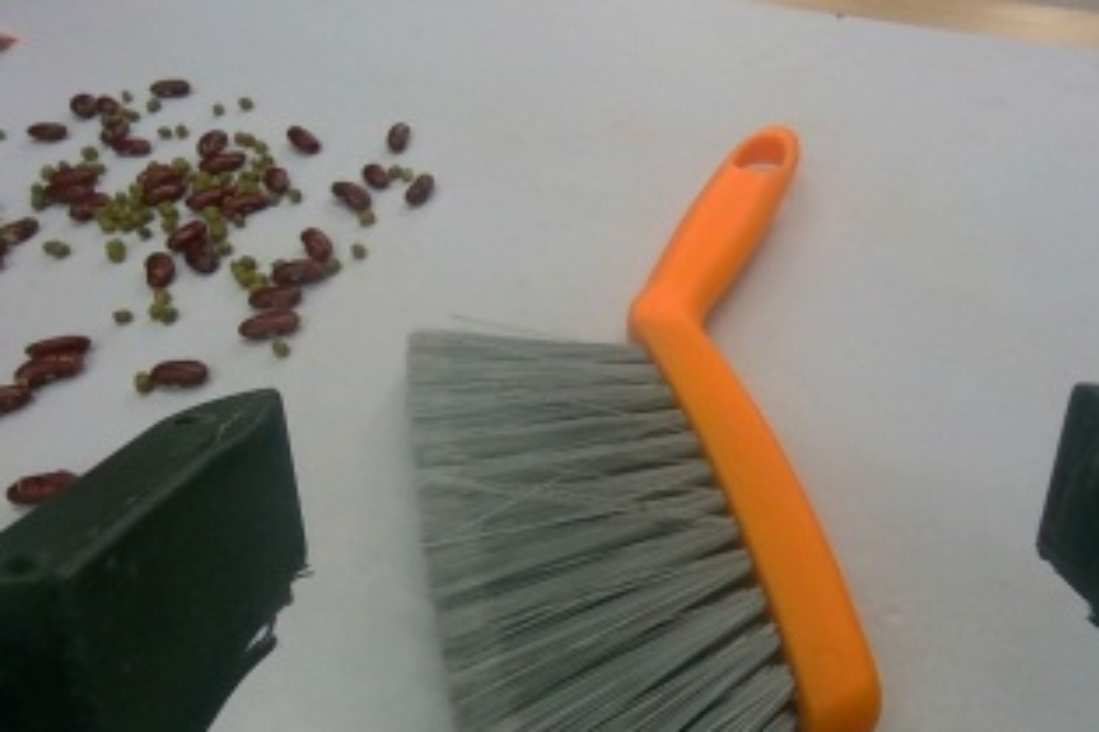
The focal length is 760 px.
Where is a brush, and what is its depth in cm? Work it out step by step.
Position in the image: (645, 527)
Edge pixels: (421, 528), (791, 472)
Apparent size = sqrt((791 - 421)^2 + (528 - 472)^2) = 374 px
Real size ≈ 8.2 cm
Distance from the camera = focal length * real size / apparent size = 760 * 8.2 / 374 = 16.7 cm
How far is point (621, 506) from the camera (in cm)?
16.6
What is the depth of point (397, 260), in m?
0.241
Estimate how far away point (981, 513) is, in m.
0.173
